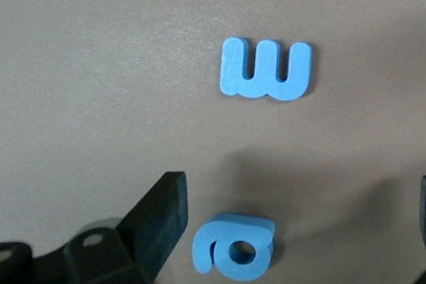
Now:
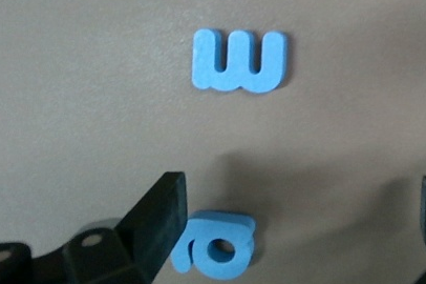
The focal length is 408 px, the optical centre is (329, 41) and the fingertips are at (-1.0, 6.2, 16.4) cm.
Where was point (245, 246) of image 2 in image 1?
[266, 248]
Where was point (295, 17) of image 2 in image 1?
[320, 28]
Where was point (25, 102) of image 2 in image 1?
[52, 102]
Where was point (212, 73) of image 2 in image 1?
[239, 80]
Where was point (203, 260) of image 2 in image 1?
[223, 261]
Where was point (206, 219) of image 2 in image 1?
[227, 221]
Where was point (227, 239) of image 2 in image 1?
[248, 241]
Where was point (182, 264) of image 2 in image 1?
[203, 265]
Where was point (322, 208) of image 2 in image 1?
[335, 210]
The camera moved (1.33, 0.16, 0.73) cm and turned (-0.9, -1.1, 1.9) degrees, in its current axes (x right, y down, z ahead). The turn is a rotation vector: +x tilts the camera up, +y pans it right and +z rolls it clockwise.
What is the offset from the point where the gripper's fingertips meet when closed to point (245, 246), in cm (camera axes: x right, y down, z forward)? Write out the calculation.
Same point in image 1: (266, 248)
Lens distortion: small
Corrected for the turn = (266, 248) rotated by (0.9, 1.1, -1.9) degrees = (281, 241)
Parallax in x = 281 − 245 = 36 px
Pixels from centre = 281 − 329 = -48 px
Depth = (focal length × move right − pixels from centre × move ahead) / parallax = (408 × 1.33 − (-48) × 0.73) / 36 = (542.64 − (-35.04)) / 36 = 577.68 / 36 = 16.0 cm
Right of the camera = (x − centre x) × depth / focal length = (245 − 329) × 16.0 / 408 = -3.3 cm
Down from the camera = (y − centre y) × depth / focal length = (246 − 41) × 16.0 / 408 = 8.0 cm
Offset = (right, down, depth) − fingertips = (-3.3, 8.0, 16.0) − (-1.0, 6.2, 16.4) = (-2.3, 1.8, -0.4) cm
Between the fingers? no
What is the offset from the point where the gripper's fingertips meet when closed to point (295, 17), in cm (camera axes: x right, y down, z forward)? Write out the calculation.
Same point in image 1: (320, 28)
Lens distortion: small
Corrected for the turn = (320, 28) rotated by (0.9, 1.1, -1.9) degrees = (327, 22)
Parallax in x = 327 − 295 = 32 px
Pixels from centre = 327 − 329 = -2 px
Depth = (focal length × move right − pixels from centre × move ahead) / parallax = (408 × 1.33 − (-2) × 0.73) / 32 = (542.64 − (-1.46)) / 32 = 544.1 / 32 = 17.0 cm
Right of the camera = (x − centre x) × depth / focal length = (295 − 329) × 17.0 / 408 = -1.4 cm
Down from the camera = (y − centre y) × depth / focal length = (17 − 41) × 17.0 / 408 = -1.0 cm
Offset = (right, down, depth) − fingertips = (-1.4, -1.0, 17.0) − (-1.0, 6.2, 16.4) = (-0.4, -7.2, 0.6) cm
Between the fingers? no
